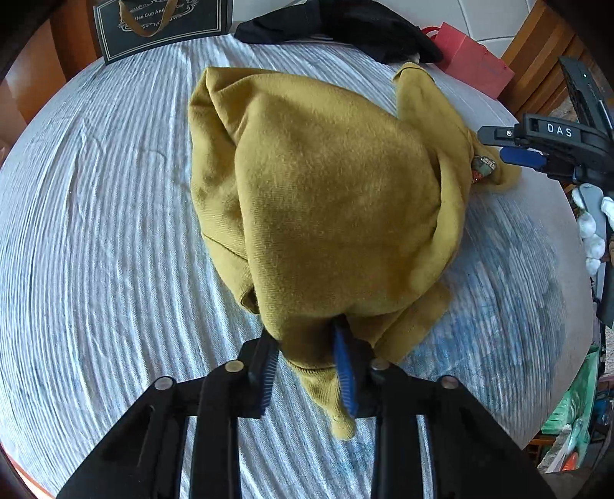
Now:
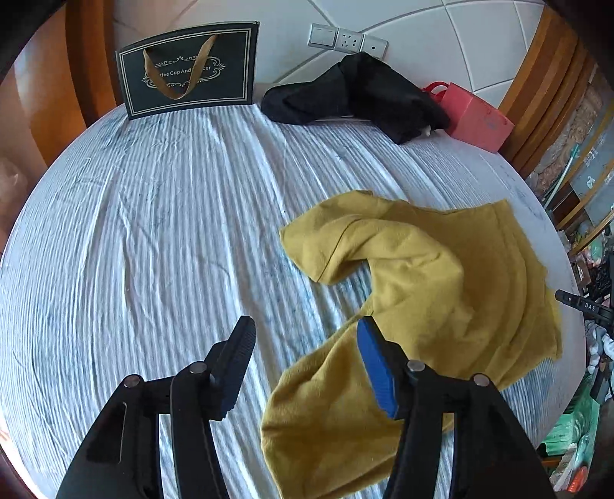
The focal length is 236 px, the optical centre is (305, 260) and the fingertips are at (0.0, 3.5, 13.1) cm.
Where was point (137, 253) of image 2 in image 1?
[86, 159]
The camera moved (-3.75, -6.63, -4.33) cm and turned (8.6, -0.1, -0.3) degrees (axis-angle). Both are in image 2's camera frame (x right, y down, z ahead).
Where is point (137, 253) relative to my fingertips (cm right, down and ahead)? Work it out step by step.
Match in image 1: (86, 159)
Lens distortion: too large to triangulate
Depth by eye ≈ 18.5 cm
Right of the camera ≈ -16.1 cm
Down from the camera ≈ -0.7 cm
From the fingertips = (right, down, depth) - fingertips = (-16.1, -0.7, 18.5) - (0.0, 3.5, 13.1) = (-16.1, -4.2, 5.4) cm
Is that point where the fingertips would close? no
